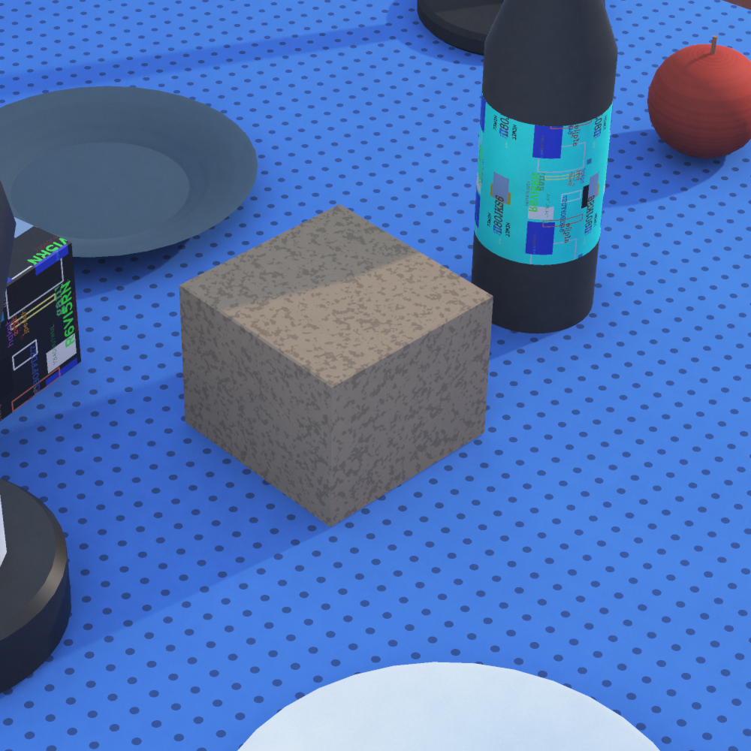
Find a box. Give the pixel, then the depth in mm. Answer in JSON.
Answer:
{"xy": [335, 361], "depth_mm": 888}

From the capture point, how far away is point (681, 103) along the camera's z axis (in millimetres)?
1128

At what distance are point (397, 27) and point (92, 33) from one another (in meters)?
0.178

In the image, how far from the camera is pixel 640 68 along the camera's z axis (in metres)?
1.237

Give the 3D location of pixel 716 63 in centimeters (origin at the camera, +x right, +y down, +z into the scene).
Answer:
(17.7, -16.3, 112.9)

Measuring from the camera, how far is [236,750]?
0.822m

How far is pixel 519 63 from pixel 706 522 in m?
0.216

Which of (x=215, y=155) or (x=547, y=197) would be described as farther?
(x=215, y=155)

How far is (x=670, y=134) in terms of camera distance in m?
1.141

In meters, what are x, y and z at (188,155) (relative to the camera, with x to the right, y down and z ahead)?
(-0.098, -0.116, 1.141)

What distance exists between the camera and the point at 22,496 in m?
0.881

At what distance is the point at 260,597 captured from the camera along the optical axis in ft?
2.913

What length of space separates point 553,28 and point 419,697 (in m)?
0.304

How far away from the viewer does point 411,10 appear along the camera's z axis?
4.220 ft

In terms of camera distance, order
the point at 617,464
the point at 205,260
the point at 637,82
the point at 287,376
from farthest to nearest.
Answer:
the point at 637,82 > the point at 205,260 > the point at 617,464 > the point at 287,376

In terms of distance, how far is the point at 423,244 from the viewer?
1093mm

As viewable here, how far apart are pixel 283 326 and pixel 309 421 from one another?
42 millimetres

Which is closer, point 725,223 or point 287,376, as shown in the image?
point 287,376
